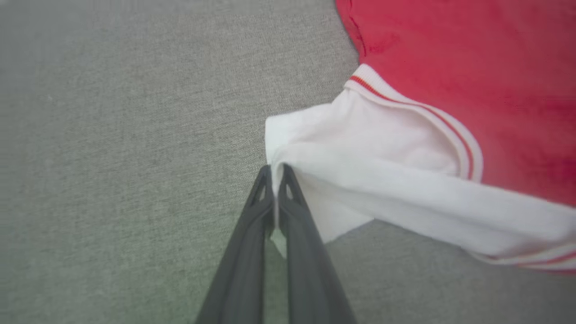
<question>Which of these is closer to the viewer: pixel (265, 13) or pixel (513, 303)?</question>
<answer>pixel (513, 303)</answer>
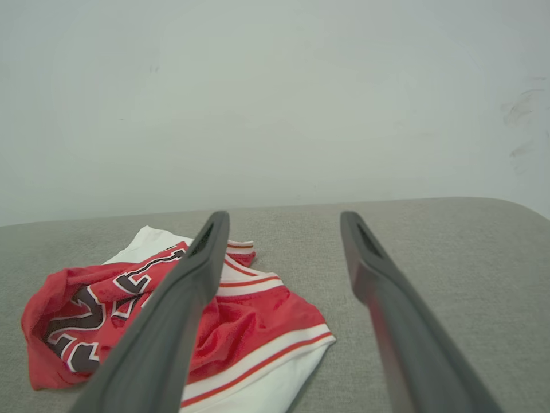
<question>Which of these is closer to the viewer: pixel (545, 289) or the garment near (258, 321)?</question>
<answer>garment near (258, 321)</answer>
